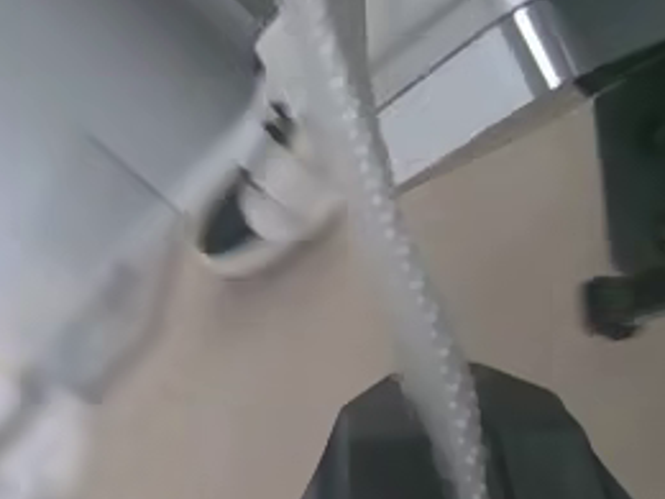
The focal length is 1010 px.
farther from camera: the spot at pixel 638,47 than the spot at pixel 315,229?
no
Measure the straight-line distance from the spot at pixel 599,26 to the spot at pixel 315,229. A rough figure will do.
about 40 cm
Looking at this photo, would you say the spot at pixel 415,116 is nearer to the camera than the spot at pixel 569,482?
no
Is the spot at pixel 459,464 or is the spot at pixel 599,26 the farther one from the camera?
the spot at pixel 599,26
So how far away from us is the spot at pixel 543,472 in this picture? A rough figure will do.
about 7 cm
